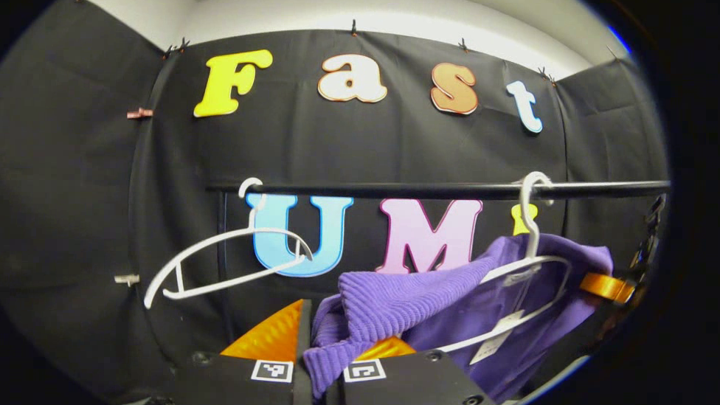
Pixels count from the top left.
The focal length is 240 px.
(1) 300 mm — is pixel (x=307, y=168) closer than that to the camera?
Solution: no
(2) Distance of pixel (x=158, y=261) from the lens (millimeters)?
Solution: about 625 mm
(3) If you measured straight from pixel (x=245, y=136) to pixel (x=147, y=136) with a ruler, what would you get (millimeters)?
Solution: about 454 mm
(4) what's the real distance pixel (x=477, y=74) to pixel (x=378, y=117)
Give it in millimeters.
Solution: about 524 mm
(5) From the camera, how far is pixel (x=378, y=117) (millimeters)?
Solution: about 697 mm
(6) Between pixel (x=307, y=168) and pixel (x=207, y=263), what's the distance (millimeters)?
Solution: about 513 mm
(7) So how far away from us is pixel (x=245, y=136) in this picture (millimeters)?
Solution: about 658 mm
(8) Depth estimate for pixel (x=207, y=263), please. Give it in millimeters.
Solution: about 667 mm
